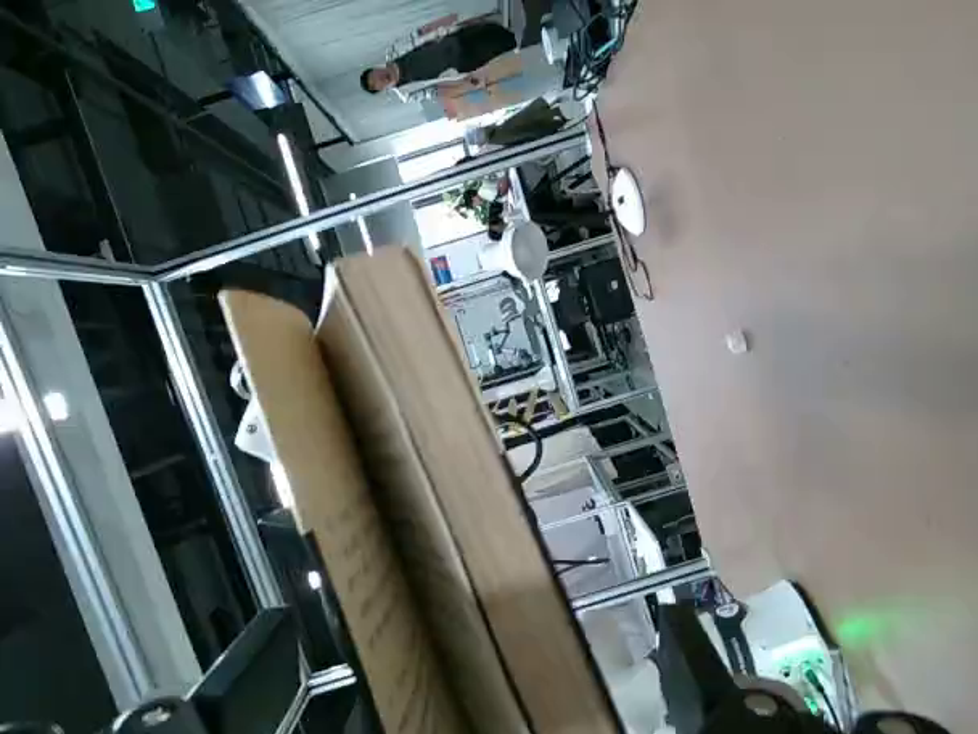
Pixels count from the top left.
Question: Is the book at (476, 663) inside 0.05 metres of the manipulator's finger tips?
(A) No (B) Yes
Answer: B

